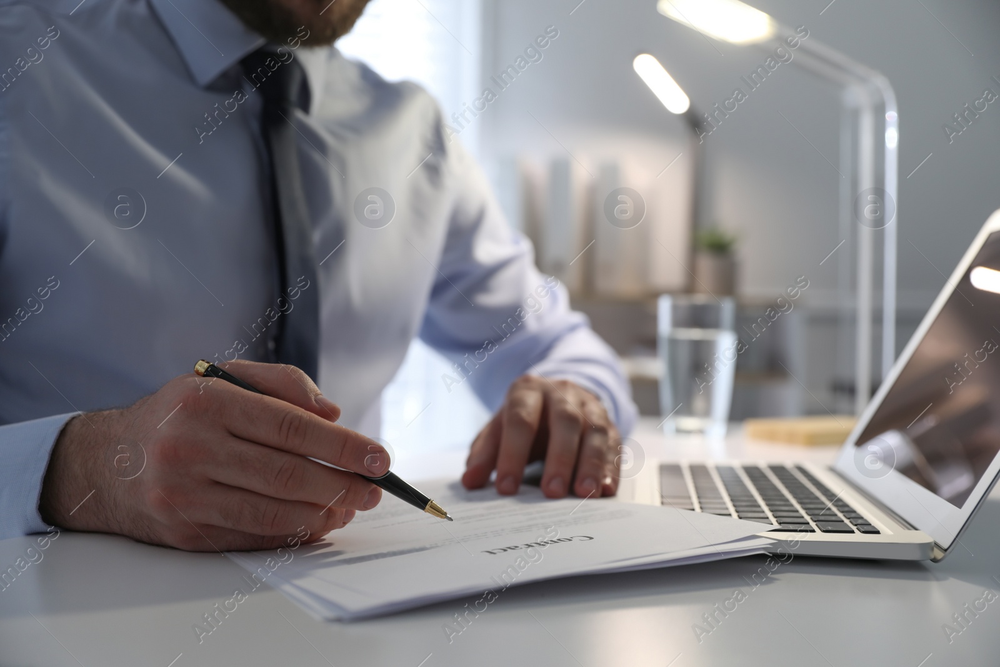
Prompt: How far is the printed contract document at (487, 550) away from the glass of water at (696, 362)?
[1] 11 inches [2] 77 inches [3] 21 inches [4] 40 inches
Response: [3] 21 inches

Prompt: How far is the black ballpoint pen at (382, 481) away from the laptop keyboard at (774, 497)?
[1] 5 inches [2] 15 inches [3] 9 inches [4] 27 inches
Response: [3] 9 inches

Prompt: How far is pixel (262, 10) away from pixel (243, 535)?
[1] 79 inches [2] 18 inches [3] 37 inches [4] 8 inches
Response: [2] 18 inches

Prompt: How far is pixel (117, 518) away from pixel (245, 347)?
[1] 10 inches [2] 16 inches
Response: [1] 10 inches

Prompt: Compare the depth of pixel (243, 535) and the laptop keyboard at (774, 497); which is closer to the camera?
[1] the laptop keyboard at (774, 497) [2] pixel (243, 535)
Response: [2] pixel (243, 535)

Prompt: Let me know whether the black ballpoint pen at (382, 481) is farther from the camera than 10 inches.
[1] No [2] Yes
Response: [2] Yes

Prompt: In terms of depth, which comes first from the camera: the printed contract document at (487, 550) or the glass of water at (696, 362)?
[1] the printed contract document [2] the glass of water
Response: [1] the printed contract document

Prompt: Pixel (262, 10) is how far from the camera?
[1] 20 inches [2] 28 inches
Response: [2] 28 inches

